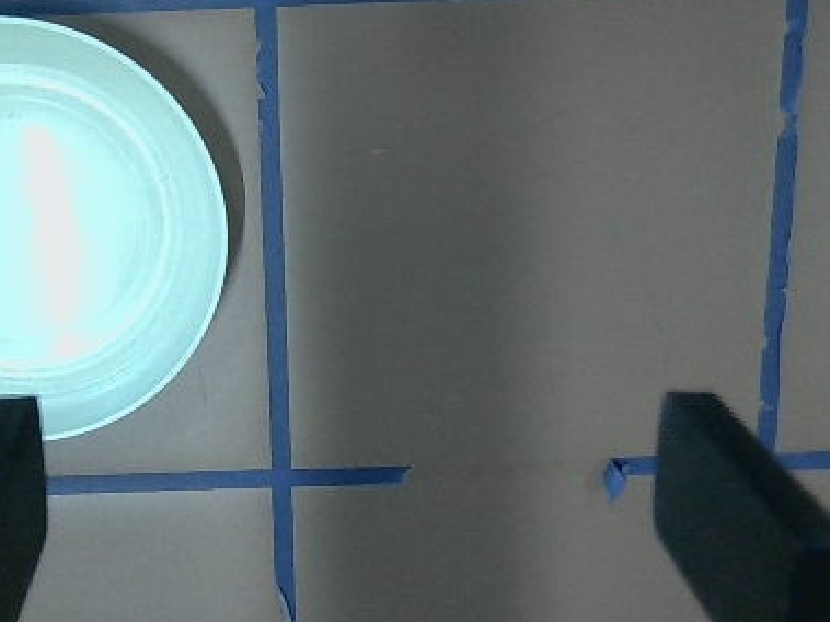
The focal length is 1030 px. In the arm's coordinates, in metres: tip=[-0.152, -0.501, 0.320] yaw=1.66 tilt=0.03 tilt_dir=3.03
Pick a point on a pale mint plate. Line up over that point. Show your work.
Pale mint plate: at (7, 228)
Going straight down, the gripper lands at: (310, 141)
Offset right in the image ≈ -0.141 m
Offset up in the image ≈ -0.038 m
Image right, in the arm's axes = (cos(yaw), sin(yaw)) = (cos(1.66), sin(1.66)) = (-0.089, 0.996)
Image up, in the arm's axes = (-sin(yaw), cos(yaw)) = (-0.996, -0.089)
Move = offset right × image right + offset up × image up = -0.141 × (-0.089, 0.996) + (-0.038) × (-0.996, -0.089) = (0.050, -0.137) m
Target = tip + move = (-0.152, -0.501) + (0.050, -0.137) = (-0.102, -0.638) m
Distance to move = √(0.050² + (-0.137)²) = 0.146 m
Lined up to begin with (within 0.02 m)? 0.146 ≥ 0.02, so no
